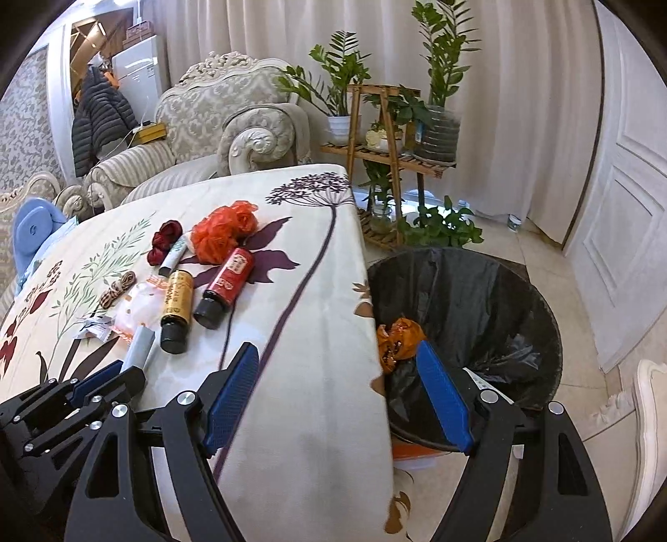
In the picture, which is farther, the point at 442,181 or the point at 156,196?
the point at 442,181

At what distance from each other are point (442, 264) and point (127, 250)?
0.450 meters

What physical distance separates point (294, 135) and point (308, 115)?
2.004 feet

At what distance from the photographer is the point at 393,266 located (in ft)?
1.118

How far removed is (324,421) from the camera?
0.121m

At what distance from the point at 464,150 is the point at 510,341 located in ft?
4.464

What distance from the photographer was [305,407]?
0.419ft

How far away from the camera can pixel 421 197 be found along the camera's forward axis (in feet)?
3.626

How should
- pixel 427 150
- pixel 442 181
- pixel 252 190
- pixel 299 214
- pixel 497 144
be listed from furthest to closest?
pixel 442 181 > pixel 497 144 > pixel 427 150 > pixel 252 190 > pixel 299 214

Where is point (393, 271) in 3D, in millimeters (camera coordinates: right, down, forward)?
(78, -12, 341)

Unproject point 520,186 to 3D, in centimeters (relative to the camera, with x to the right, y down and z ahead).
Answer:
(113.2, -57.8, 120.0)

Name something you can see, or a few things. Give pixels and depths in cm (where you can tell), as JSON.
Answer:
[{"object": "wooden stand", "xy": [375, 125], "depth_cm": 90.9}, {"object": "ornate armchair", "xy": [225, 113], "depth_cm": 123.5}, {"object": "dark jacket", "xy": [100, 121]}]

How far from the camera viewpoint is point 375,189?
1.104 m

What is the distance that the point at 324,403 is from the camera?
0.129 m

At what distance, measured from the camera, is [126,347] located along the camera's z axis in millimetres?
157

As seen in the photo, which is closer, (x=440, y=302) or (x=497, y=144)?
(x=440, y=302)

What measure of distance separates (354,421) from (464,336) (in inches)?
10.39

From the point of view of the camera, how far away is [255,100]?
4.010 ft
